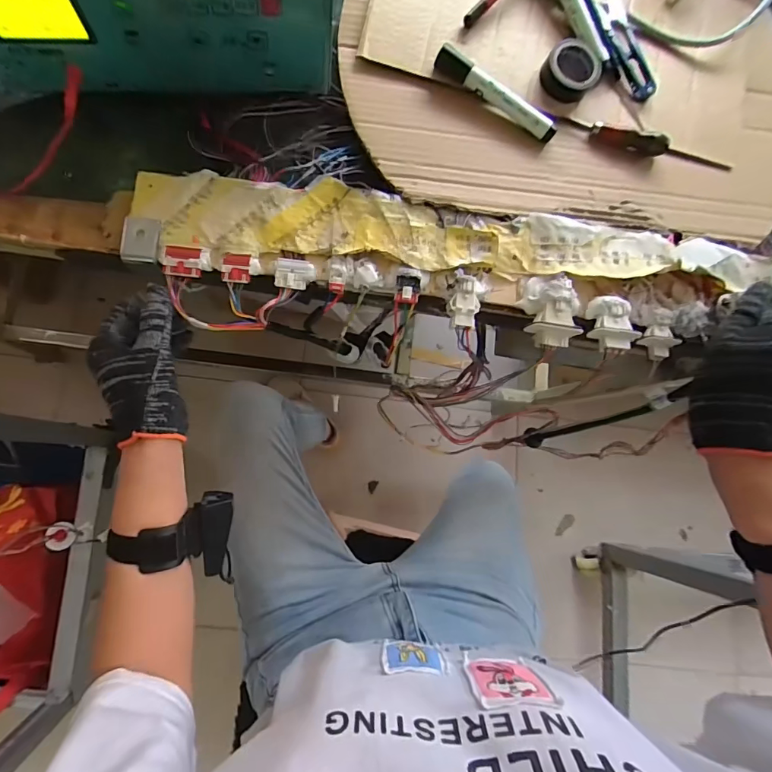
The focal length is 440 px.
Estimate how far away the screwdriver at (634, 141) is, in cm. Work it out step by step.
Edge pixels: (557, 116), (731, 170)
Real size parallel to the image plane ≈ 17.6 cm
Size in pixels = √((731 - 557)² + (170 - 116)²) = 182 px
Depth = focal length × real size / size in pixels = 440 × 17.6 / 182 = 42.5 cm
